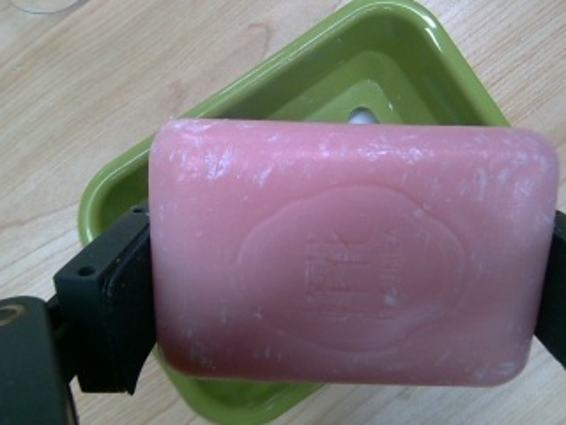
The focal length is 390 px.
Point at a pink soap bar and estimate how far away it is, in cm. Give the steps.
Position in the image: (351, 238)
Edges: (152, 248), (545, 258)
Size in the image = sqrt((545 - 152)^2 + (258 - 248)^2) = 393 px
Real size ≈ 7.5 cm
Distance = focal length * real size / size in the image = 390 * 7.5 / 393 = 7.4 cm
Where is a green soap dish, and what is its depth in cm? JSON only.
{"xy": [375, 62], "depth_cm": 13.1}
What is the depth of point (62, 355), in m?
0.064
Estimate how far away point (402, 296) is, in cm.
7.1
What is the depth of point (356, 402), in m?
0.148
